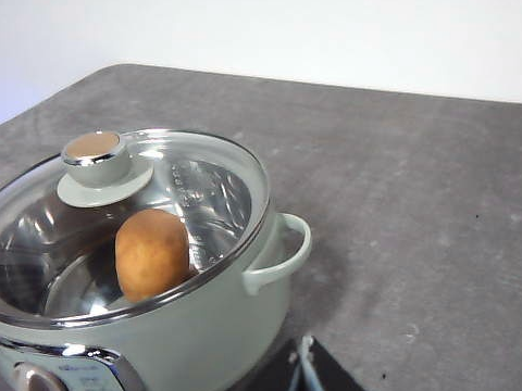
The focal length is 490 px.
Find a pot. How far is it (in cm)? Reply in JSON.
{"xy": [84, 352], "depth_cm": 31.2}
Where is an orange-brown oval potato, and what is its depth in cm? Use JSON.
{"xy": [152, 247], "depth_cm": 39.6}
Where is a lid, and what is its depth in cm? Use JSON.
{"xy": [36, 249], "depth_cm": 43.2}
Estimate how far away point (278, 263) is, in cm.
37.8
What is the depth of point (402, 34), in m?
0.746
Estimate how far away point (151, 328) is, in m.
0.315
